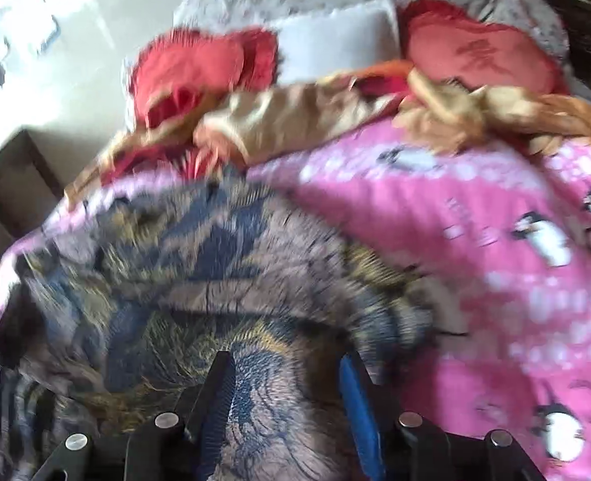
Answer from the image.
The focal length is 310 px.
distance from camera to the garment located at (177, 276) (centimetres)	22.2
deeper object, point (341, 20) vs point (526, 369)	point (341, 20)
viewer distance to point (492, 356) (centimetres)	15.0
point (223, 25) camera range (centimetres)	67.5
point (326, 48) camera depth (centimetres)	57.6
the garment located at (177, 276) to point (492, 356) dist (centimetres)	22.3
